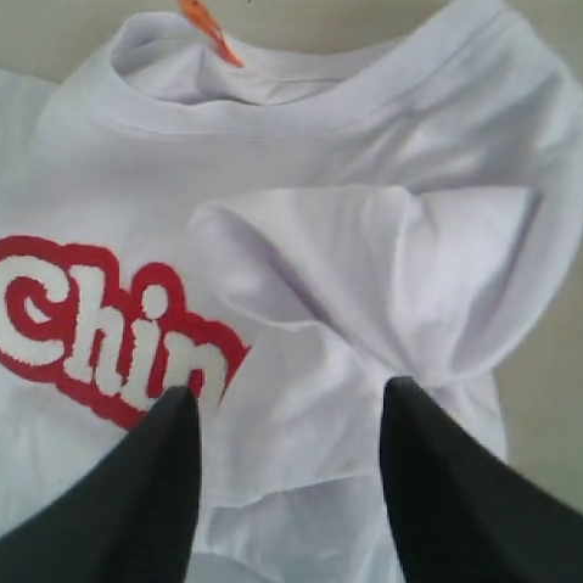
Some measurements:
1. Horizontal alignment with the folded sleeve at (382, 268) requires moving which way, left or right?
right
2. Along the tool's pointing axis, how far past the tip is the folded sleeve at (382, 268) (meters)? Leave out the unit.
0.061
